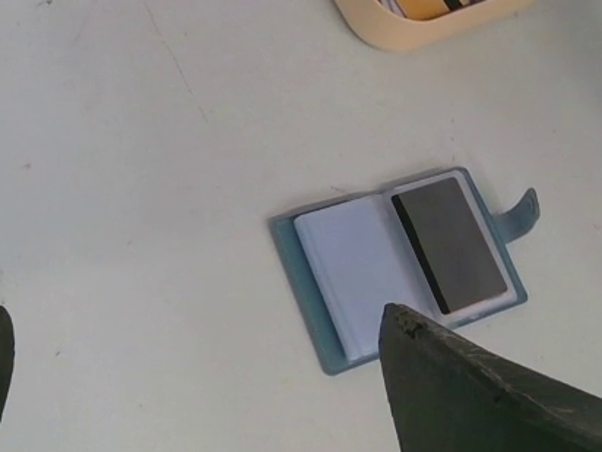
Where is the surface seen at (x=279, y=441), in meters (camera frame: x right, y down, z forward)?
(-0.014, 0.127, 0.371)

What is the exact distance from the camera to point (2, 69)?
15.20 inches

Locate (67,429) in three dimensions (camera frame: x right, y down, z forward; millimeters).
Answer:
(-130, 114, 332)

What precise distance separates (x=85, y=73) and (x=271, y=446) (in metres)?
0.27

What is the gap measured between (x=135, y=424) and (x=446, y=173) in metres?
0.27

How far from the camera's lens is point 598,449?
73 millimetres

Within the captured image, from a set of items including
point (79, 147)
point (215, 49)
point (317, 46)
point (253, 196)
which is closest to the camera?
point (79, 147)

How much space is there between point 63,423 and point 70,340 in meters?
0.05

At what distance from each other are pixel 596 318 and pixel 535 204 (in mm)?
103

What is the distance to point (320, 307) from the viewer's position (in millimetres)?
401

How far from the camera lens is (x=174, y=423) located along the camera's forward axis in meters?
0.35

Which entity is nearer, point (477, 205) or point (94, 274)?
point (94, 274)

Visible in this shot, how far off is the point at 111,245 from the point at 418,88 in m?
0.26

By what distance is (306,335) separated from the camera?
398mm

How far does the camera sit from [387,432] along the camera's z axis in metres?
0.40

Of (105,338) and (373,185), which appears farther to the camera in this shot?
(373,185)

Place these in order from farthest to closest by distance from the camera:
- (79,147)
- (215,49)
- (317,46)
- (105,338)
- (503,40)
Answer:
1. (503,40)
2. (317,46)
3. (215,49)
4. (79,147)
5. (105,338)

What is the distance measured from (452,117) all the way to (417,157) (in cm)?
4.8

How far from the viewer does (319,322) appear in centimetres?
39.7

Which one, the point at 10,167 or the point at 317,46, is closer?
the point at 10,167

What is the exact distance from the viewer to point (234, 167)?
41.9 cm

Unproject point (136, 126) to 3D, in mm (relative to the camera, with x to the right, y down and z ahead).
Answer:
(-109, -66, 405)

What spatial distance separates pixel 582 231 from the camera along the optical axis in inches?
19.52
